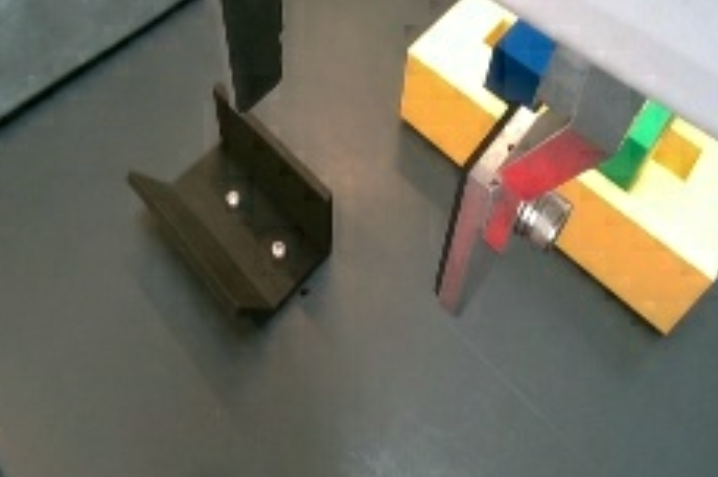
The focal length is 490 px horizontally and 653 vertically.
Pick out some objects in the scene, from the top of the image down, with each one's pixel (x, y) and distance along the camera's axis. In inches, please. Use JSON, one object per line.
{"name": "blue block", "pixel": [522, 58], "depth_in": 13.0}
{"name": "green block", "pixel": [650, 123], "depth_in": 11.9}
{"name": "black metal bracket", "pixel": [246, 218], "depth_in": 14.4}

